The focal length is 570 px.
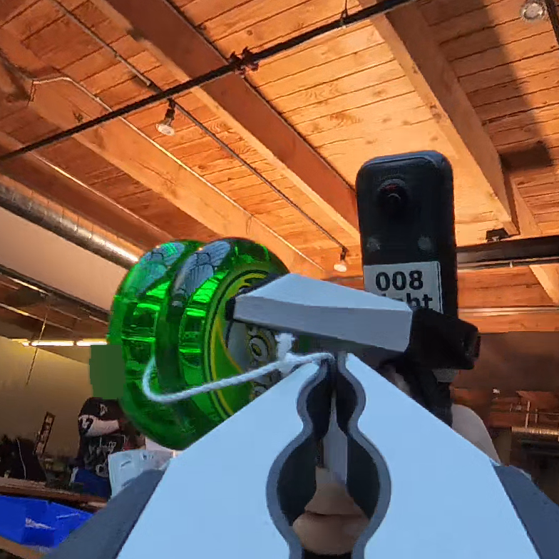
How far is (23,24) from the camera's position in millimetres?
4127

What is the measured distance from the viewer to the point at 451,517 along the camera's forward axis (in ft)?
0.254

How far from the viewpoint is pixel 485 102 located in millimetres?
3655

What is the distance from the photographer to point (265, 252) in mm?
158

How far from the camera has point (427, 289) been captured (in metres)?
0.269

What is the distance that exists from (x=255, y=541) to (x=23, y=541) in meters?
1.801

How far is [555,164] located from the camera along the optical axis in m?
3.967

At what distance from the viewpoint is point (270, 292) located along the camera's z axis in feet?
0.472

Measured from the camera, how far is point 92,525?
0.269 feet

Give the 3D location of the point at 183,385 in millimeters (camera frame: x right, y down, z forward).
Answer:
(-21, 25, 130)

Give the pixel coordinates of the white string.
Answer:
[217,383]

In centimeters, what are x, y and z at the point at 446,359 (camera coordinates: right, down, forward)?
(6.0, 3.0, 19.9)
